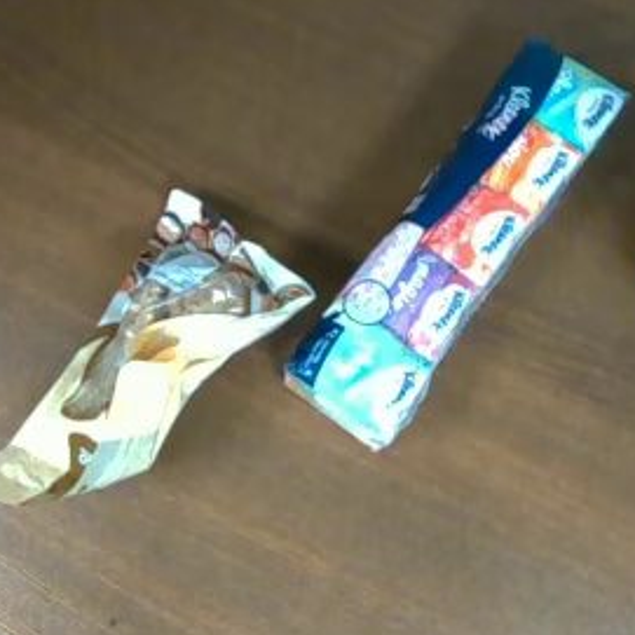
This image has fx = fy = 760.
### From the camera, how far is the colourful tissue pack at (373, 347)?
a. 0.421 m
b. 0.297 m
a. 0.421 m

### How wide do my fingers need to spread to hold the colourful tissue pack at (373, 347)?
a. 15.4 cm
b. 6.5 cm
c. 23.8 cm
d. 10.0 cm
b. 6.5 cm

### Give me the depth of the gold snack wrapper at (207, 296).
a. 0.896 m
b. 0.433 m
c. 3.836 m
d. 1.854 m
b. 0.433 m

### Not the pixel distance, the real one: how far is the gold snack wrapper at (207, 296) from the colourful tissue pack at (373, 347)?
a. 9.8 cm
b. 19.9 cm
a. 9.8 cm

